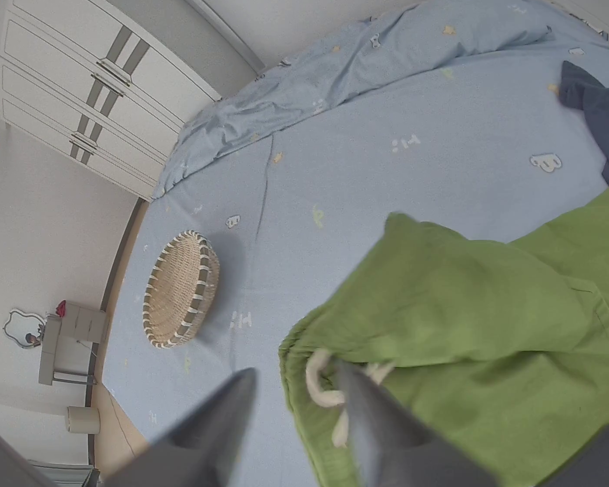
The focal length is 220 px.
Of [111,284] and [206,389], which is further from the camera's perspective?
[111,284]

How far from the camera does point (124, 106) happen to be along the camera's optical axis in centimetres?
100.9

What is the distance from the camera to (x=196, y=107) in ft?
3.588

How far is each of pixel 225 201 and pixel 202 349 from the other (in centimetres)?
38.4

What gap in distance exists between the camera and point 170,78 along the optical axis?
0.904 metres

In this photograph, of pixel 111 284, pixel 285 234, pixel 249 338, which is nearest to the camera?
pixel 249 338

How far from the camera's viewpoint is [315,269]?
14.06 inches

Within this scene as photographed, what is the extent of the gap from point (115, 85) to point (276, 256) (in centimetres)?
143.8

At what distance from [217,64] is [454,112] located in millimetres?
1284

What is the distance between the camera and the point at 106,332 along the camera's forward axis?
2.188 m

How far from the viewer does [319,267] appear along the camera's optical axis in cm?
35.4

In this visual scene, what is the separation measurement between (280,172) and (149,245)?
69.9 centimetres

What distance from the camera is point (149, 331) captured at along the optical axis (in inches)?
16.77

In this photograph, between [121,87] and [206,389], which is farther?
[121,87]

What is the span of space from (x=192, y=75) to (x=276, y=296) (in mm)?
1201

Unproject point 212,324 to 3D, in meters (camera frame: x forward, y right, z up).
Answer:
(0.425, -0.188, -0.166)

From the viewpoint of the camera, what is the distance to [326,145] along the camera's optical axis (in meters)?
0.464

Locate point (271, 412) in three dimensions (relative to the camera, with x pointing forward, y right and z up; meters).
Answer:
(0.289, -0.047, -0.257)

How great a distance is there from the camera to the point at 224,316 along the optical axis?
0.416 m

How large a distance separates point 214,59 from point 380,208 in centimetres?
134.0

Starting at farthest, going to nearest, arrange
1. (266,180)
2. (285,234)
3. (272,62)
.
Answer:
1. (272,62)
2. (266,180)
3. (285,234)

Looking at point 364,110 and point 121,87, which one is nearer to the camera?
point 364,110

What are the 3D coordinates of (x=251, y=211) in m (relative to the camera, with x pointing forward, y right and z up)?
(0.508, -0.121, 0.073)
